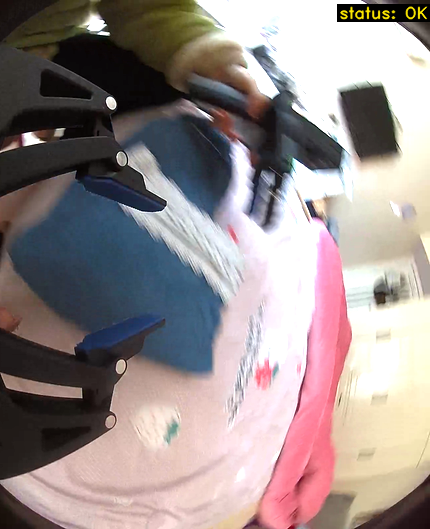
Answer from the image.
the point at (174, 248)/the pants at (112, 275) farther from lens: the point at (174, 248)
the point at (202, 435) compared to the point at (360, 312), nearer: the point at (202, 435)
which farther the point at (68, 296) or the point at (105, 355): the point at (68, 296)
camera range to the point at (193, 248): 22.4 cm
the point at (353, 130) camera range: 118.3 cm
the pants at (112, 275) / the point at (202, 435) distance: 25.6 cm
